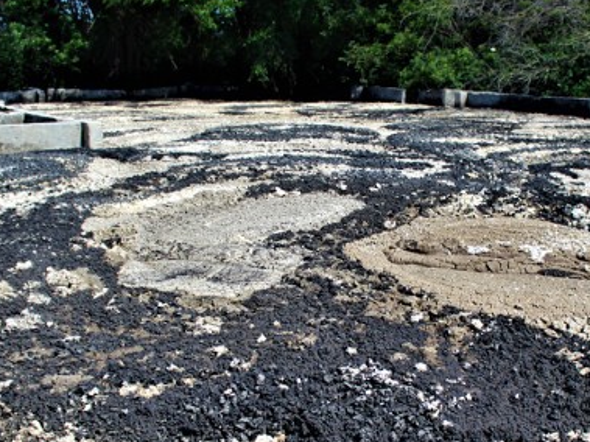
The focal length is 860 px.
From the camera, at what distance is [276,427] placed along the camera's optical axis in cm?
294

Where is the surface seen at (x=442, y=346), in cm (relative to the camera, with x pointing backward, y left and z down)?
(-354, -61, 52)

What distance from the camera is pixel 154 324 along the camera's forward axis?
153 inches

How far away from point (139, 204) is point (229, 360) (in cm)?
281

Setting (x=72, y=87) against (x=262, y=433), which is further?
(x=72, y=87)

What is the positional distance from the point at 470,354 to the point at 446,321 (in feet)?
1.13

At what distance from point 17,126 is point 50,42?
37.6ft

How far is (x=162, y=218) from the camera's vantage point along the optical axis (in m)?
5.71

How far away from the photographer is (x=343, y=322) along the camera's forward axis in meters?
3.81

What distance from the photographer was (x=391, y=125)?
11.4 metres

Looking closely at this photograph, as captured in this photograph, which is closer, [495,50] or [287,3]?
[495,50]

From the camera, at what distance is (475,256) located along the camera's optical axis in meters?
4.64

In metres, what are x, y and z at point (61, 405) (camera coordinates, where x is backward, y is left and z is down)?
(-3.13, 0.85, 0.67)

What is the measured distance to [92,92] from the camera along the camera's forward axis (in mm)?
19973

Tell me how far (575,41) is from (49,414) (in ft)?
36.8

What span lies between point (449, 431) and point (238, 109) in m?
13.1

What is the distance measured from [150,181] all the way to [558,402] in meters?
4.41

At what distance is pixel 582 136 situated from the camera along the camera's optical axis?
9865mm

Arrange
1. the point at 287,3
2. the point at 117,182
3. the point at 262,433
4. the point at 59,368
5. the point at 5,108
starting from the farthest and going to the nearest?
the point at 287,3, the point at 5,108, the point at 117,182, the point at 59,368, the point at 262,433

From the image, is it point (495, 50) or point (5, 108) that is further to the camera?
point (495, 50)

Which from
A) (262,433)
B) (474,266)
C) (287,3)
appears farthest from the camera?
(287,3)

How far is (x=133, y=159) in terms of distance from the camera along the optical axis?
25.8 feet

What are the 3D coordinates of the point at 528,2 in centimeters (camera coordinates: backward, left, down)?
(-1435, -388, -363)
